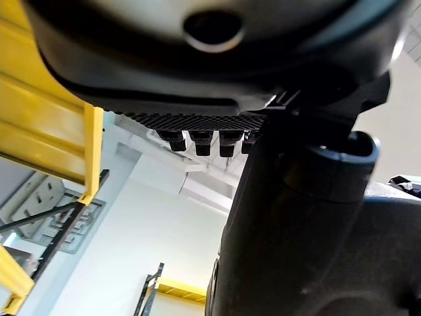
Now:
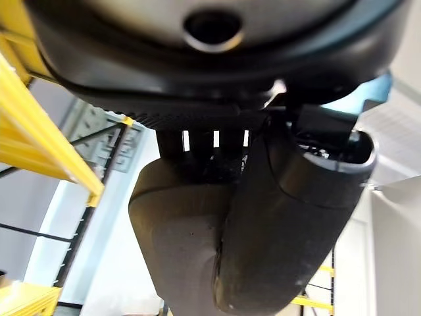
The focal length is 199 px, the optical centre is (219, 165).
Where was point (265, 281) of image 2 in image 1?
moved
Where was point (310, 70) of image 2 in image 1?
on the gripper
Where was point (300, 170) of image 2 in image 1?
on the gripper
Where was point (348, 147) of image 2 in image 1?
on the gripper
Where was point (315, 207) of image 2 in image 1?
on the gripper
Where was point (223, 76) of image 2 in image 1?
on the gripper
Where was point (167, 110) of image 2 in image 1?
on the gripper
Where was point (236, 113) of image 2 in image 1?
on the gripper
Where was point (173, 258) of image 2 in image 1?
out of view
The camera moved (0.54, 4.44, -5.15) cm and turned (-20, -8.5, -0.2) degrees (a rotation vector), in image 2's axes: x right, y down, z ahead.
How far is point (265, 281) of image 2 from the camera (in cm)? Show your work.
In image 1: it moved, so can't triangulate
Depth ≈ 9.6 cm
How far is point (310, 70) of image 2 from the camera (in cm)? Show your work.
In image 1: it moves with the camera, so can't triangulate
Depth ≈ 5.3 cm
